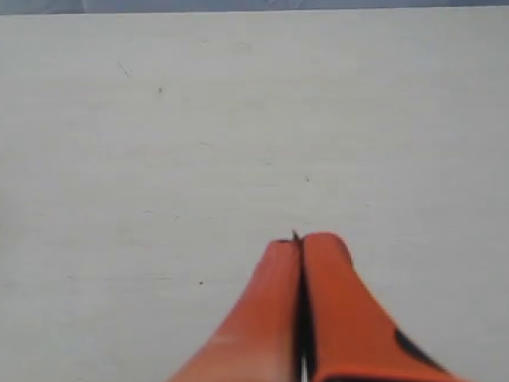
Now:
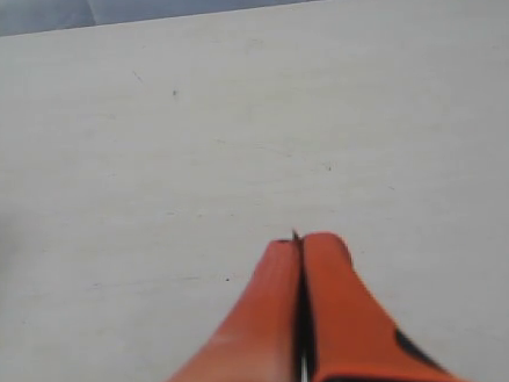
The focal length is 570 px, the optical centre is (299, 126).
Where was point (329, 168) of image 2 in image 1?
[311, 179]
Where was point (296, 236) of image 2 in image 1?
on the gripper
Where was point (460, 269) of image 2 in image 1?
[431, 289]
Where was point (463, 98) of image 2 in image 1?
[444, 120]
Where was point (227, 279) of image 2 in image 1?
[203, 282]
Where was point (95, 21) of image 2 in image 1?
[84, 9]
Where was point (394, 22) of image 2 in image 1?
[383, 39]
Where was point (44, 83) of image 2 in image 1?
[29, 67]
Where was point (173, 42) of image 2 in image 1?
[162, 38]
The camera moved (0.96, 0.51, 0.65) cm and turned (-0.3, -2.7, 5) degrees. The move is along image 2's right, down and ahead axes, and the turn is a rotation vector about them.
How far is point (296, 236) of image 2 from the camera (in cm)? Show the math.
In image 1: it moves with the camera, so can't triangulate
Depth: about 36.2 cm
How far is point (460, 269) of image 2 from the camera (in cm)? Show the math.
In image 1: (431, 289)
Lens distortion: small
Corrected for the turn = (431, 289) rotated by (0.3, 2.7, -5) degrees = (473, 274)
Parallax in x = 473 - 460 = 13 px
Pixels from centre = 473 - 299 = 174 px
Depth = (focal length * move right - pixels from centre * move ahead) / parallax = (570 * 0.96 - 174 * 0.65) / 13 = (547.2 - 113.1) / 13 = 434.1 / 13 = 33.4 cm
